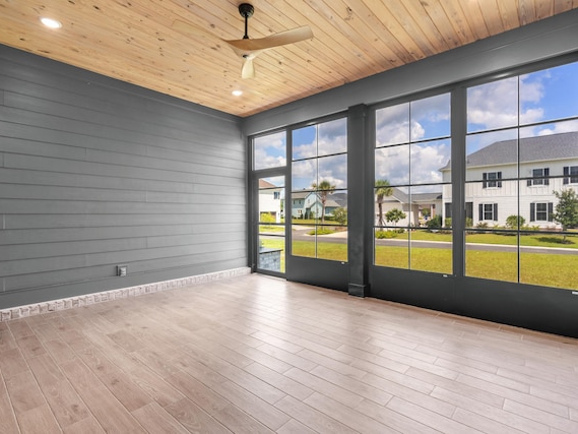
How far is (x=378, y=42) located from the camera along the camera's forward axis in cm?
333

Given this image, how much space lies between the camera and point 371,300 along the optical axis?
4.22m

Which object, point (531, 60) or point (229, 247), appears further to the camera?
point (229, 247)

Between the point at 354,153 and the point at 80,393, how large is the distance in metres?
4.01

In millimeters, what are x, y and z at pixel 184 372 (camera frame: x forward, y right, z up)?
(2294, -801, -1188)

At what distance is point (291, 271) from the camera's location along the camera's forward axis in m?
5.40

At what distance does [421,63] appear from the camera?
148 inches

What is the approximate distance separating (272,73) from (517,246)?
11.7ft

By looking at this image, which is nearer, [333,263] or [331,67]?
[331,67]

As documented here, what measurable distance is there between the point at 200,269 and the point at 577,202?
16.6 ft

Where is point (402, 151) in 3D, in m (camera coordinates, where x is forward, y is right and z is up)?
(4.04, 1.52, 0.87)

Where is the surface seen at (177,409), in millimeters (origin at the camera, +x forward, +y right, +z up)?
(1868, -697, -1195)

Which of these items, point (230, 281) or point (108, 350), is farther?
point (230, 281)

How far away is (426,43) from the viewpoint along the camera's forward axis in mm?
3373

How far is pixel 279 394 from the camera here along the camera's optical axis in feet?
6.63

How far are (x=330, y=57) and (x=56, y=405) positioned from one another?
411 centimetres

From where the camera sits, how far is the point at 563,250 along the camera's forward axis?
3239 millimetres

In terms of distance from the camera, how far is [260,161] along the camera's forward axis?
19.7ft

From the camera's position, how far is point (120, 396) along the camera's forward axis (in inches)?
78.3

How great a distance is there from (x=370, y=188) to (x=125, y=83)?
3.87 m

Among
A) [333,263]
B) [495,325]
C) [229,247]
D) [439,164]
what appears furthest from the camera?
[229,247]

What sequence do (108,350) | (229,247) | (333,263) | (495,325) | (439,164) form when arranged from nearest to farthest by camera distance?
(108,350) < (495,325) < (439,164) < (333,263) < (229,247)

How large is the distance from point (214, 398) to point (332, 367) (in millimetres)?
921
